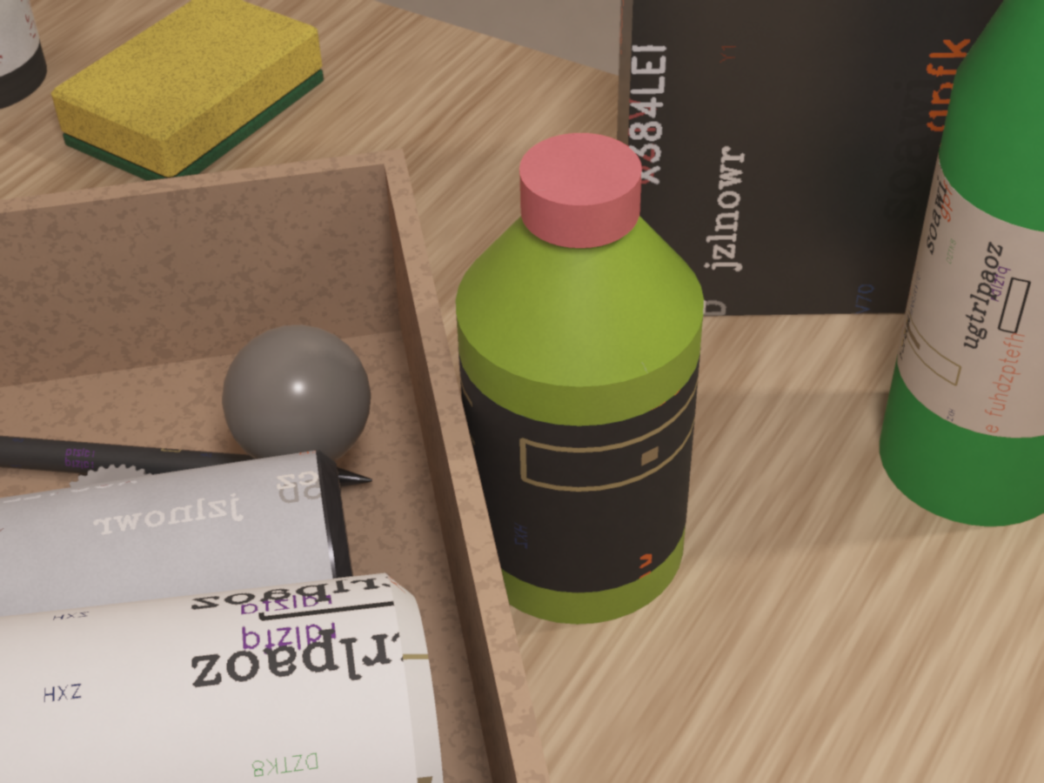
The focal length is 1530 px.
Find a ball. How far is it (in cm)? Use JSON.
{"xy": [296, 394], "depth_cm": 42.3}
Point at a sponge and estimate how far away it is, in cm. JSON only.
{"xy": [189, 88], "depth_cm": 61.0}
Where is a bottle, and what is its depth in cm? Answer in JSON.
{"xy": [581, 386], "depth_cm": 38.1}
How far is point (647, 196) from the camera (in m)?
0.51
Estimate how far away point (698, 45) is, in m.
0.47
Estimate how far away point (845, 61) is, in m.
0.47
